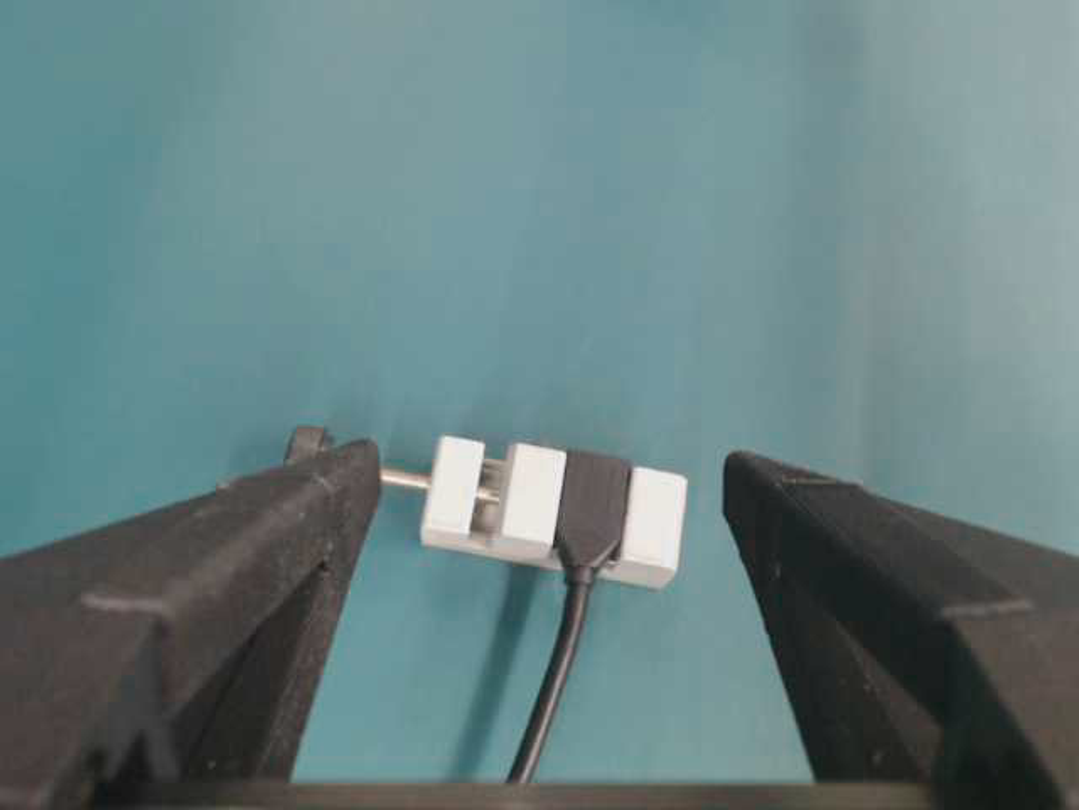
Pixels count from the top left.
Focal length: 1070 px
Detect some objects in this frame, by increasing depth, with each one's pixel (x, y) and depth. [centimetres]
white plastic block: [651, 539]; 27.4 cm
white plastic block: [449, 508]; 27.4 cm
black cable connector: [590, 520]; 27.5 cm
white plastic block: [531, 485]; 27.5 cm

